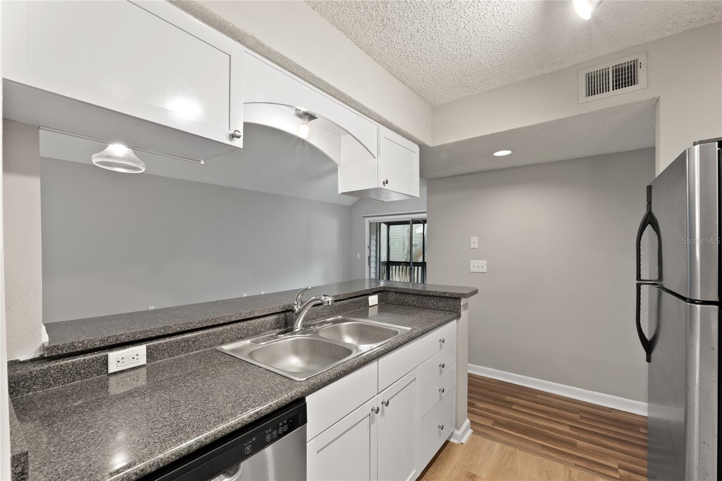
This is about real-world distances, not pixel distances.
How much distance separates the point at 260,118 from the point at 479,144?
1.65 meters

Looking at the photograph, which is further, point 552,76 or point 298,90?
point 552,76

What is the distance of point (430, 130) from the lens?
251 cm

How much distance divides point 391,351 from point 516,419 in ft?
5.36

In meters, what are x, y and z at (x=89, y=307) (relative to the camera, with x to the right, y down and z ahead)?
(-3.27, 0.81, 3.92)

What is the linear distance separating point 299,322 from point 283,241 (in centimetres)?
473

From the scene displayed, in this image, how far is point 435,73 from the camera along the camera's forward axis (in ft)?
6.70

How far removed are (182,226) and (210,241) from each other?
457 mm

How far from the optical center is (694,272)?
3.21 ft

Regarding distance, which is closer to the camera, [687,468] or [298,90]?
[687,468]

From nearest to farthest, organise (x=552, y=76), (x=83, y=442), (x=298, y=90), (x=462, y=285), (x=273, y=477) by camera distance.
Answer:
(x=83, y=442)
(x=273, y=477)
(x=298, y=90)
(x=552, y=76)
(x=462, y=285)

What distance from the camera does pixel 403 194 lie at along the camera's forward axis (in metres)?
2.32

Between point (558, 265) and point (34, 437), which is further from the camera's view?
point (558, 265)

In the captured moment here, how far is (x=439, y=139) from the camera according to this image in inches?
97.6

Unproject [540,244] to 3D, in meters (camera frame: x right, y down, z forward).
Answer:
(1.63, 0.04, 2.96)

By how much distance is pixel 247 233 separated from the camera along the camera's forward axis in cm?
562

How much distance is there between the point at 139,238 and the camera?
437 cm

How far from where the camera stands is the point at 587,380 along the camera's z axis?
2.75 metres

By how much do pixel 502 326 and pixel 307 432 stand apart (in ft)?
8.53

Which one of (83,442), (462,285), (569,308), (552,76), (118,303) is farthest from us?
(118,303)

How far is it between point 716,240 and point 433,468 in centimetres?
178

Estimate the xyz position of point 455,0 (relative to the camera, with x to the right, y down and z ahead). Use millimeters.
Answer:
(422, -1066, 1446)

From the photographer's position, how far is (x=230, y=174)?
504cm
